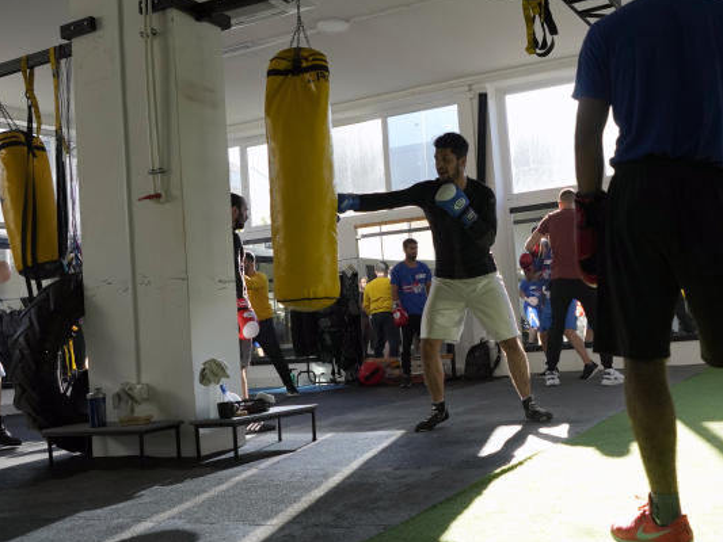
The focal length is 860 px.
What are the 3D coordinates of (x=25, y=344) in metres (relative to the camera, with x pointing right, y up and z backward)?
(-1.98, -0.43, -5.30)

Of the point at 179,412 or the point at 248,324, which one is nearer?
the point at 179,412

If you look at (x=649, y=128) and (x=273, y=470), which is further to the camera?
(x=273, y=470)

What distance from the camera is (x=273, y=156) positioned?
169 inches

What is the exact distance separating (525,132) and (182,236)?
719cm

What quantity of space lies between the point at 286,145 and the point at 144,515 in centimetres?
180

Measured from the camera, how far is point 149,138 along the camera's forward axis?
5.35m

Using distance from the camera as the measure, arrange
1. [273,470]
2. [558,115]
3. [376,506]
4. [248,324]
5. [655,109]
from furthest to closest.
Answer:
[558,115]
[248,324]
[273,470]
[376,506]
[655,109]

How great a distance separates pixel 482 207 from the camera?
5230 mm

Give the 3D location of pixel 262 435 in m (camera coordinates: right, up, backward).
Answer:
(-0.67, -1.13, -6.00)

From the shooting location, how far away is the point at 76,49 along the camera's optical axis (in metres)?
5.73

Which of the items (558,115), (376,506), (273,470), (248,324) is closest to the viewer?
(376,506)

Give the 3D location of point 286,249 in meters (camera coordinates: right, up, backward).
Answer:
(-0.35, 0.10, -4.18)

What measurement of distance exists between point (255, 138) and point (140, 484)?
9.33 m

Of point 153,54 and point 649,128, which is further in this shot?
point 153,54

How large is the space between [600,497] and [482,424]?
8.01 ft

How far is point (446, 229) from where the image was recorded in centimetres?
522

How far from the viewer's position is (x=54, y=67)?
5.69 m

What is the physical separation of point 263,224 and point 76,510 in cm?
947

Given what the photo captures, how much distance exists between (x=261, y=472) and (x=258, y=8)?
459 cm

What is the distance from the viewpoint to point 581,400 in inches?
251

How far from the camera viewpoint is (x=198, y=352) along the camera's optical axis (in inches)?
207

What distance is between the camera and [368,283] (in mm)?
11259
